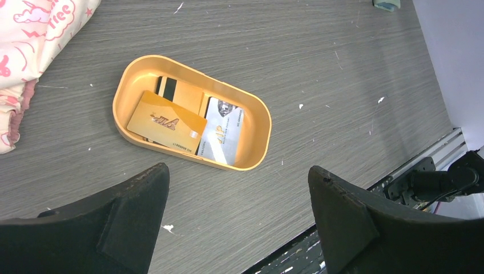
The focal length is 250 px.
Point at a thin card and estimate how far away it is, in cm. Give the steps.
Pixel: (224, 116)
Opposite edges: (215, 160), (228, 103)
Size in pixels = sqrt((228 - 215)^2 + (160 - 103)^2) = 58 px
Actual size: about 8.2 cm
Distance = focal length * actual size / size in pixels = 250 * 8.2 / 58 = 35.3 cm
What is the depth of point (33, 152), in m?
0.246
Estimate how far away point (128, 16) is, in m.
0.306
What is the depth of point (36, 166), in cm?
24.5
